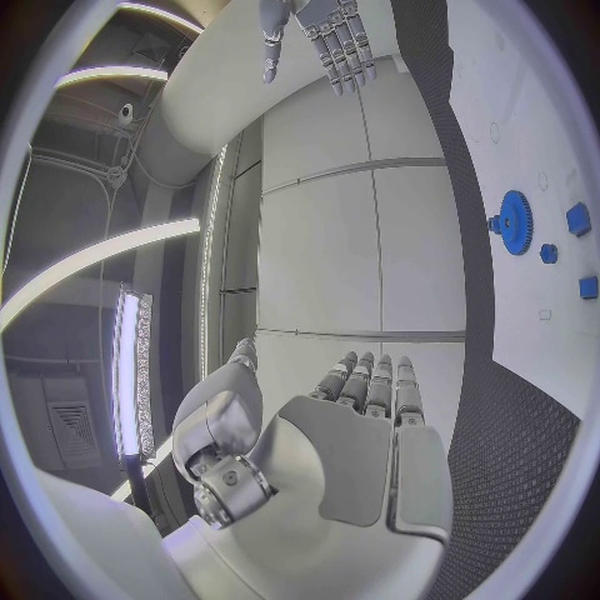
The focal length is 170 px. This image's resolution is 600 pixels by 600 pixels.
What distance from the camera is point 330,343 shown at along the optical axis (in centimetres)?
96.9

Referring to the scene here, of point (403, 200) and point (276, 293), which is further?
point (276, 293)

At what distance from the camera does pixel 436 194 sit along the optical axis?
2.386 ft

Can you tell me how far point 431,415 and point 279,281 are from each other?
3.681 feet

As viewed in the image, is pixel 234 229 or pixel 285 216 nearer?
pixel 285 216

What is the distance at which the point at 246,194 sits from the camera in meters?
1.575

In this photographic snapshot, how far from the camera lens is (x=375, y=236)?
2.866 ft

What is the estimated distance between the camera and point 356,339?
35.74 inches

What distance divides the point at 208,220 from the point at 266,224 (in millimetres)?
620

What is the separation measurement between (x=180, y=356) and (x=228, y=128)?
1689 mm

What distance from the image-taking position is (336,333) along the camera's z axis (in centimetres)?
95.7

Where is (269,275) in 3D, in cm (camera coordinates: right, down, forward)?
(-23.6, -14.3, 116.0)

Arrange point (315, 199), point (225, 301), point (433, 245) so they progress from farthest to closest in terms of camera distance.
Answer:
point (225, 301), point (315, 199), point (433, 245)

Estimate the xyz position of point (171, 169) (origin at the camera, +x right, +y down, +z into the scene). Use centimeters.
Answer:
(-127.6, -102.6, 117.0)

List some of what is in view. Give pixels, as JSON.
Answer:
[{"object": "blue gear", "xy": [513, 223]}]

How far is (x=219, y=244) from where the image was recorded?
5.279 feet

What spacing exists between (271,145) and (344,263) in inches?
40.72

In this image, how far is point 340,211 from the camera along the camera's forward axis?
0.957 metres
